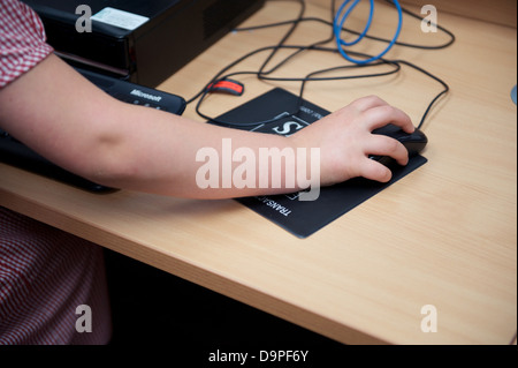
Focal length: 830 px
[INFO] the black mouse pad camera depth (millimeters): 1008
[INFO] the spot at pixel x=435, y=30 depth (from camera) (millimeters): 1344
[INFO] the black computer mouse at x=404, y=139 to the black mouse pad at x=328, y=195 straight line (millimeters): 122
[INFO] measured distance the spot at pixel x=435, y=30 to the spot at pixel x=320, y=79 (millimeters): 258
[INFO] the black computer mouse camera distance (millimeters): 1033
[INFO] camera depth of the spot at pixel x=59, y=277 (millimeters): 1189
